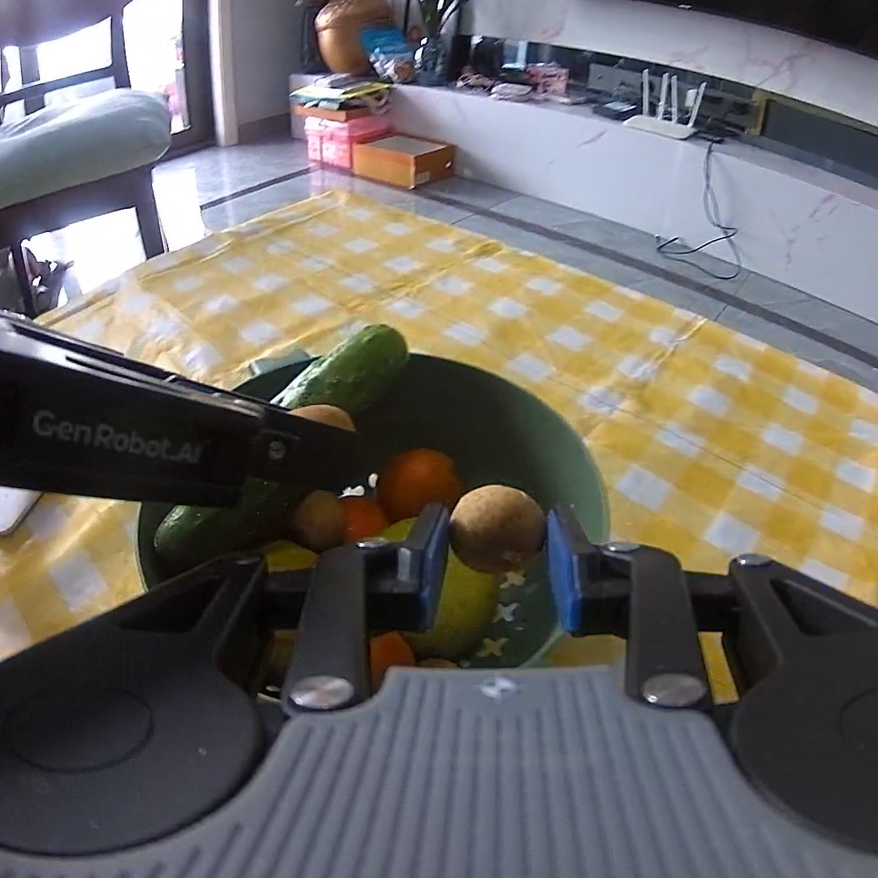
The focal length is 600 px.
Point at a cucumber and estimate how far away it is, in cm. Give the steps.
Location: (363, 366)
Endpoints: (327, 354), (367, 407)
Size in the image = √((367 − 327)² + (407 − 354)²) = 66 px
Physical size ≈ 3.0 cm
Distance = focal length × physical size / size in the image = 600 × 3.0 / 66 = 27.3 cm
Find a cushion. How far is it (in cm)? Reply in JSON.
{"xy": [52, 150], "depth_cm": 64.9}
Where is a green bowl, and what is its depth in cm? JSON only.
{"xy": [501, 435], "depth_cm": 30.3}
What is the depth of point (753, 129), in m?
1.61
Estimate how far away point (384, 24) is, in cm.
205.1
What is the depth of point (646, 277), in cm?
147.9
